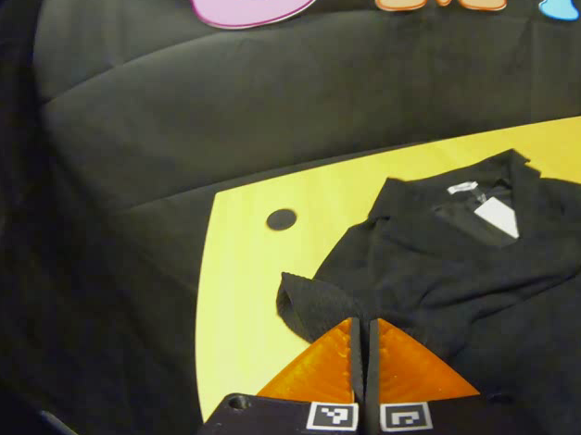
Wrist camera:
In this image, the depth of the spot at (358, 392) is roughly 0.079 m.
Subtracting the depth of the spot at (206, 361) from that of the spot at (340, 121) gives 0.258 m.
The segment joining the spot at (315, 192) and the spot at (340, 121) has a length of 0.200 m.
Of the spot at (496, 285) and the spot at (314, 14), the shallower in depth is the spot at (496, 285).
